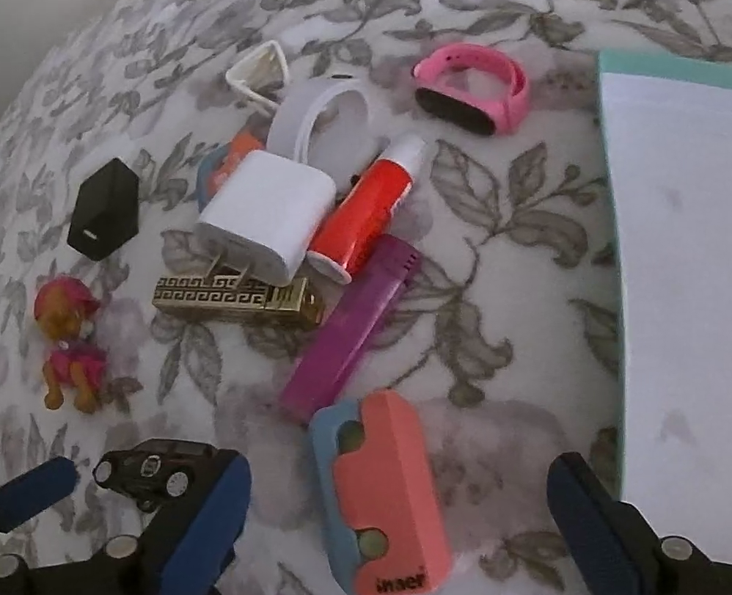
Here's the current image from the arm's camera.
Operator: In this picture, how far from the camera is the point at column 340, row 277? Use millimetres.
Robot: 177 mm
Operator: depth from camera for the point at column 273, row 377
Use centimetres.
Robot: 18.5 cm
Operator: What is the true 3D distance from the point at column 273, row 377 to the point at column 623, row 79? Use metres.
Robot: 0.210 m
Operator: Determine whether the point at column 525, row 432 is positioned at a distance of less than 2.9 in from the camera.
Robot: no
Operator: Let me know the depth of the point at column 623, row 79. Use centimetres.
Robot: 16.9 cm
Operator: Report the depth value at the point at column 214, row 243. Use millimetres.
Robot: 166 mm
